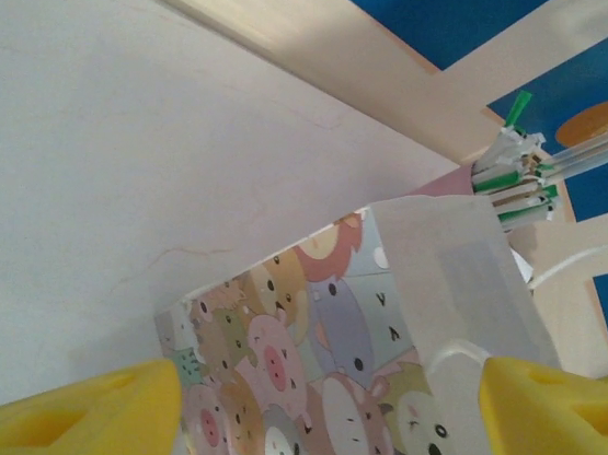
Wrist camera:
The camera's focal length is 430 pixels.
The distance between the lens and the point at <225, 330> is 296 millimetres.
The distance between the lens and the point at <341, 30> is 564 millimetres.
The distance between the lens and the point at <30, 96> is 374 millimetres.
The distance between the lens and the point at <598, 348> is 737 millimetres.
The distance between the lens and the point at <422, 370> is 174 millimetres.
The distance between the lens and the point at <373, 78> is 647 millimetres.
